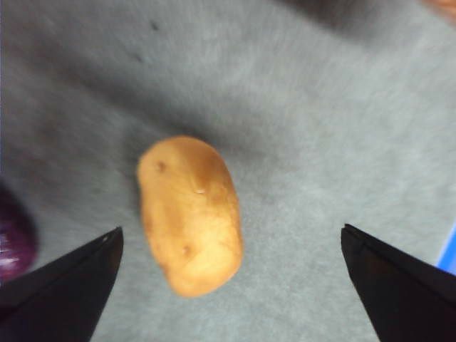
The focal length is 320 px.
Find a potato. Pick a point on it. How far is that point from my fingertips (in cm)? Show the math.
Where the fingertips would meet: pixel (233, 236), depth ≈ 13.3 cm
Potato: pixel (191, 213), depth ≈ 17.4 cm
Forward = object depth - fingertip depth = 17.4 - 13.3 = 4.1 cm
Right of the fingertips ≈ -2.3 cm
Down from the fingertips ≈ -0.4 cm
Straight-line distance = sqrt(forward^2 + right^2 + down^2) = sqrt(4.1^2 + (-2.3)^2 + (-0.4)^2) = 4.7 cm
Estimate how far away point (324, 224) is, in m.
0.23
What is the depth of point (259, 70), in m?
0.22
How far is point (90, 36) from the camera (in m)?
0.22
